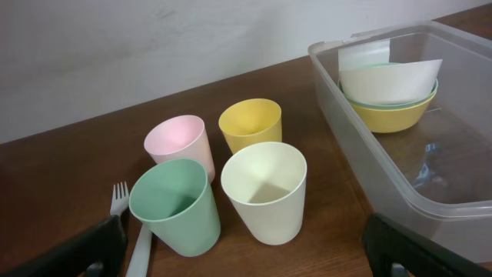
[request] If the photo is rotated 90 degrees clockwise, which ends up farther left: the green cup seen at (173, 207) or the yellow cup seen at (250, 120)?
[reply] the green cup
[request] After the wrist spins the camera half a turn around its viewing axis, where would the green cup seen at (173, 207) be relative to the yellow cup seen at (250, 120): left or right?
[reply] right
